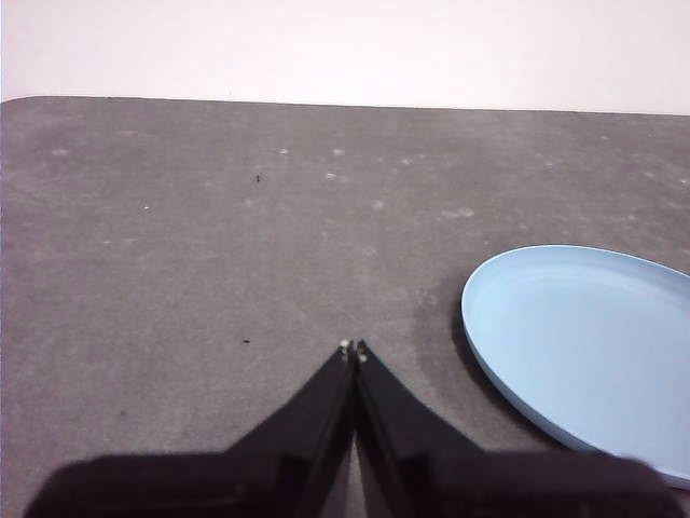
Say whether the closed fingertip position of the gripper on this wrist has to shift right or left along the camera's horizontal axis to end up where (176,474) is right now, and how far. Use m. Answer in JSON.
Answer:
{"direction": "left", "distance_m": 0.019}

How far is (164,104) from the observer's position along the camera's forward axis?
0.682m

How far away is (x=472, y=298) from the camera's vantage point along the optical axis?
32.4 centimetres

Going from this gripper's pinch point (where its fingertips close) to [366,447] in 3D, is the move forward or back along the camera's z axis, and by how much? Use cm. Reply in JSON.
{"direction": "back", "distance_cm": 3.0}

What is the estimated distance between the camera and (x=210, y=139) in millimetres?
583

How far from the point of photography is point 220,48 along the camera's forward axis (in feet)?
2.237

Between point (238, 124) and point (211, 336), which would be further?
point (238, 124)

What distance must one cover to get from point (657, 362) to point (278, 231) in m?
0.288

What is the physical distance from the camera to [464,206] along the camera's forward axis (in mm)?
484

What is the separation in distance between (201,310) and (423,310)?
149 millimetres

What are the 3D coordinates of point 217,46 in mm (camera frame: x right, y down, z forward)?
(-188, -295, 681)

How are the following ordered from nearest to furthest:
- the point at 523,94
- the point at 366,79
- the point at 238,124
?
the point at 238,124 → the point at 366,79 → the point at 523,94

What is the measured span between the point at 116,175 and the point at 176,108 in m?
0.228

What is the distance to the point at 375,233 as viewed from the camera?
0.424 metres

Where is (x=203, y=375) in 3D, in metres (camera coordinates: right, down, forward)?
(-0.084, 0.064, 0.274)

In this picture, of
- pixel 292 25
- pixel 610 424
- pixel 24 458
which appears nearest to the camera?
pixel 24 458

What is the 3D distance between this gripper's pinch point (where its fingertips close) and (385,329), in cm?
18.9

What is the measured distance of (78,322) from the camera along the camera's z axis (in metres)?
0.302

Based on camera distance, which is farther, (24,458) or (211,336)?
(211,336)

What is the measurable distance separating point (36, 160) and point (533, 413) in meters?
0.514

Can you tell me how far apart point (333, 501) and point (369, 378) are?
0.025 m

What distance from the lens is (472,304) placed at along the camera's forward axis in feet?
1.055

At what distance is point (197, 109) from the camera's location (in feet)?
2.215

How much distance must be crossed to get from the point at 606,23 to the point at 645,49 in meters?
0.086

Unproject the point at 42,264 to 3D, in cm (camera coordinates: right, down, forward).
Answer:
(-21.9, 0.4, 34.8)

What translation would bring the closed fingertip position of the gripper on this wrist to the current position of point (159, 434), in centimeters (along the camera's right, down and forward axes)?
(-9.5, 5.8, 10.8)

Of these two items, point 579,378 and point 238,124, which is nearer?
point 579,378
